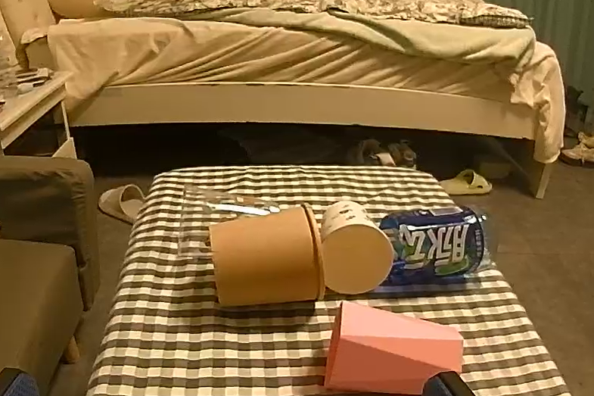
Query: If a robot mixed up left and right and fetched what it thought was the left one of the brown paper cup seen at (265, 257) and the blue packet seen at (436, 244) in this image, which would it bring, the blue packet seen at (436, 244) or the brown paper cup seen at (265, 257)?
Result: The blue packet.
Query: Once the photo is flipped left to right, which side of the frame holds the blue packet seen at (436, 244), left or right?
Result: Left.
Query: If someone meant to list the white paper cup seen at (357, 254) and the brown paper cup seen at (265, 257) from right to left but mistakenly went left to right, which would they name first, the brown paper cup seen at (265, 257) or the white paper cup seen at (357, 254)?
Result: The brown paper cup.
